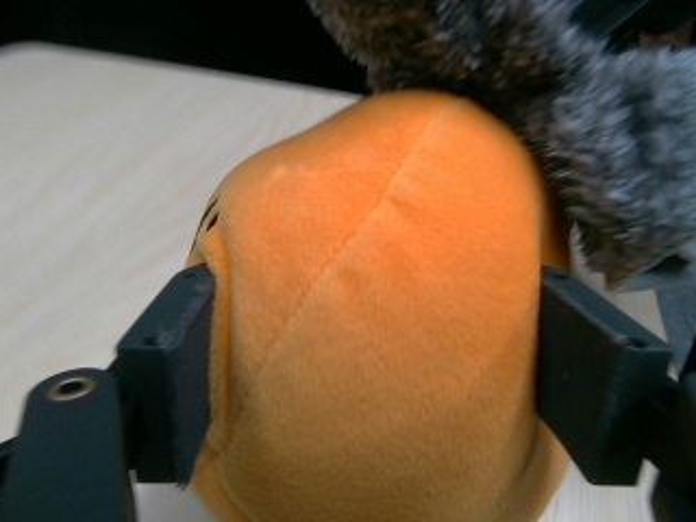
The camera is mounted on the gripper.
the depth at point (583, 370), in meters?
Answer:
0.076 m
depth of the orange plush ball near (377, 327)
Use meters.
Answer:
0.072 m
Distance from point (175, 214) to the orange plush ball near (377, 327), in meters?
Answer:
0.231 m
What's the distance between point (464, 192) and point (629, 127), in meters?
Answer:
0.059 m
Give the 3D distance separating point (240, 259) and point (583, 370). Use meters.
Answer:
0.058 m
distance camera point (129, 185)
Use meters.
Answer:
0.294 m
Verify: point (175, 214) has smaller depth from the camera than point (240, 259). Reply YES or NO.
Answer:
NO
